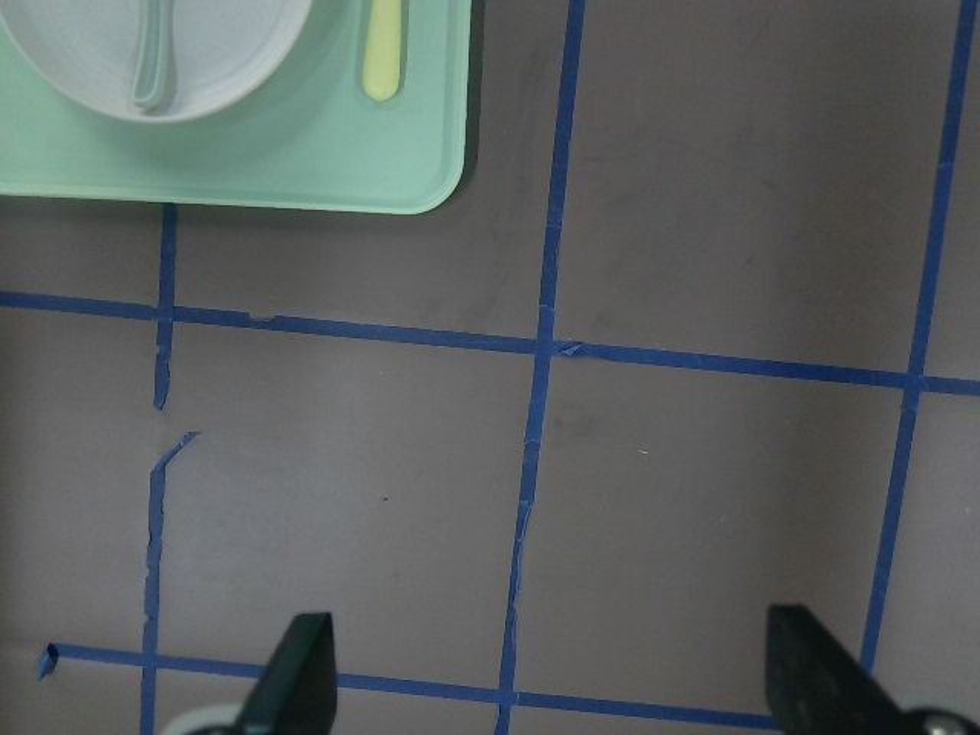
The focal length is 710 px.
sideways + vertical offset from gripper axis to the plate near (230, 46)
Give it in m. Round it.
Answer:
left 0.18 m, up 0.23 m
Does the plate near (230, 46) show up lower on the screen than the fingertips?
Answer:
no
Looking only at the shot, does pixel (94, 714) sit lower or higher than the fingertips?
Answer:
lower
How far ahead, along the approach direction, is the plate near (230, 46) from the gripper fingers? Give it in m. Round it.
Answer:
0.30 m
